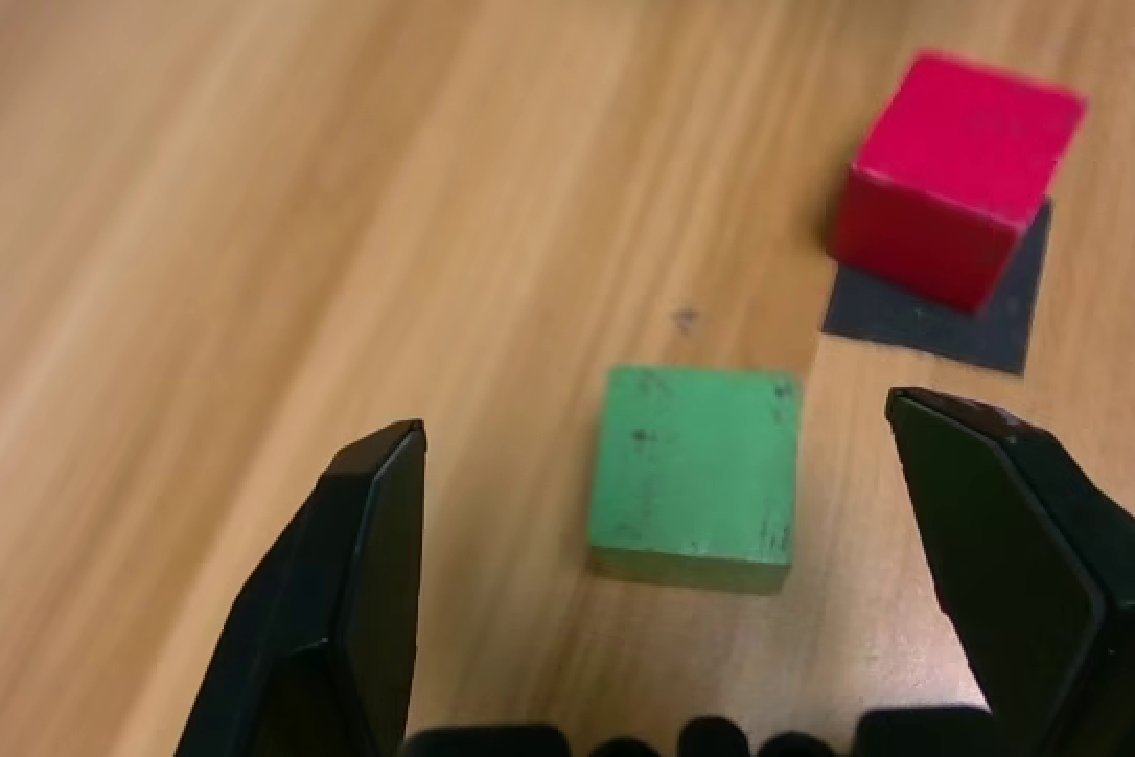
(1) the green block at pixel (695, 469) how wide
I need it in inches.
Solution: 1.6
